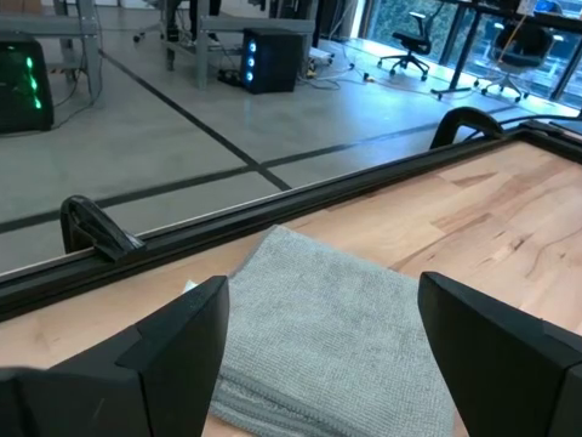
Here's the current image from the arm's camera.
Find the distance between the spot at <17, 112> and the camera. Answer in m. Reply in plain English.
Approximately 2.15 m.
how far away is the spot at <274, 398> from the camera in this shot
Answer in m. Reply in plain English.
Roughly 0.21 m from the viewpoint.
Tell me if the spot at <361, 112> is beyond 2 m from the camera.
Yes.
